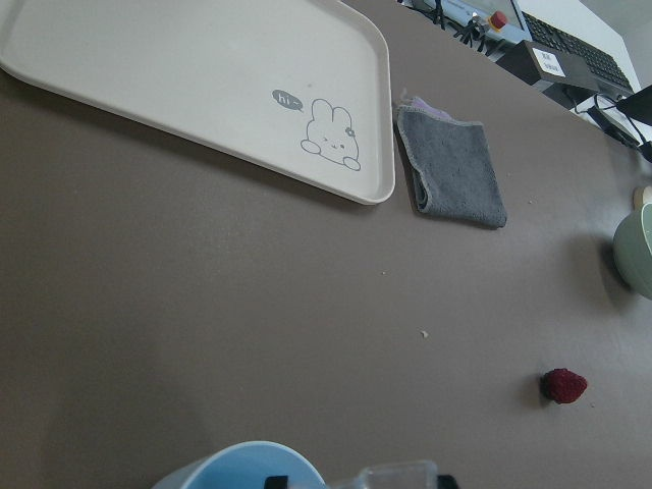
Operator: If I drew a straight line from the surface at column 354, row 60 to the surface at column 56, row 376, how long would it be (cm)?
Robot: 37.2 centimeters
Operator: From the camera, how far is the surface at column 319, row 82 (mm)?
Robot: 423 millimeters
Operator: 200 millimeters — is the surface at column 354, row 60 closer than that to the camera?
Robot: no
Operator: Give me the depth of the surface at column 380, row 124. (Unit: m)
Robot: 0.446 meters
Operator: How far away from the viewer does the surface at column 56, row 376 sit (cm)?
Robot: 23.6 centimeters
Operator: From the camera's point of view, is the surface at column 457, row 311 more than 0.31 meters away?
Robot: yes
